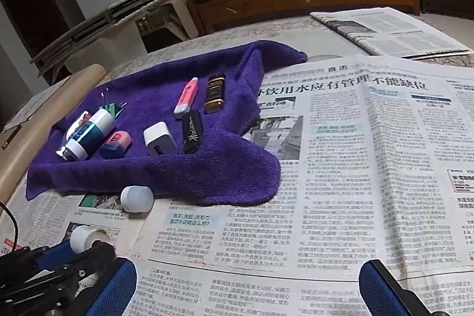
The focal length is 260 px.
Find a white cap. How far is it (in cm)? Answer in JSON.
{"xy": [137, 199], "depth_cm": 20.3}
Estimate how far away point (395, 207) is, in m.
0.153
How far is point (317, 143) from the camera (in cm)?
21.1
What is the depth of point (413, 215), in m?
0.145
